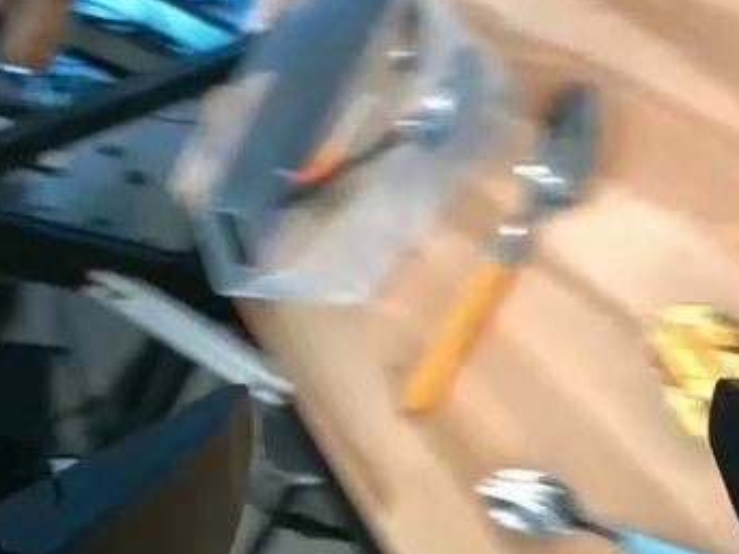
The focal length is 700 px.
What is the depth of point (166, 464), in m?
0.078
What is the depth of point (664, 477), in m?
0.286
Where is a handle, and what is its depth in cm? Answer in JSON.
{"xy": [438, 367], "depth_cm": 37.7}
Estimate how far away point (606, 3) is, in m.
0.350
